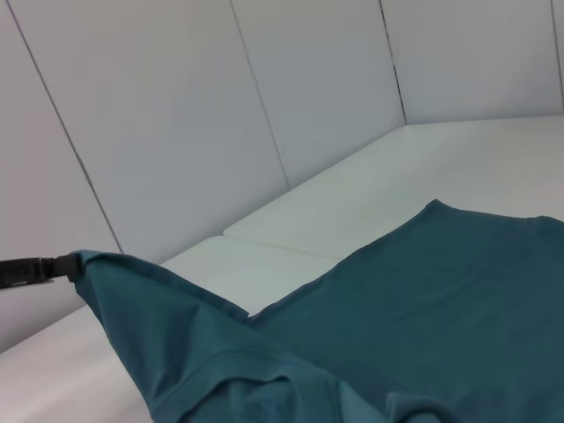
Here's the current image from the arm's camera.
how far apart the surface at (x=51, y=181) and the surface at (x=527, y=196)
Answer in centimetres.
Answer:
around 74 cm
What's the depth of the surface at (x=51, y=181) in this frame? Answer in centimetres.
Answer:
around 89 cm
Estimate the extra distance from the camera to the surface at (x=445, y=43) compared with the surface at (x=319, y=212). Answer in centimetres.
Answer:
around 20 cm
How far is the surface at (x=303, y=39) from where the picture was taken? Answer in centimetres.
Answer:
around 116 cm
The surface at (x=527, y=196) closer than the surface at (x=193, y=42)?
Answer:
yes
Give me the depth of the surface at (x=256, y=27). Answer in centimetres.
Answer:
around 108 cm
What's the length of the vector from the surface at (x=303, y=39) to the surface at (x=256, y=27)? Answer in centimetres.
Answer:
around 12 cm
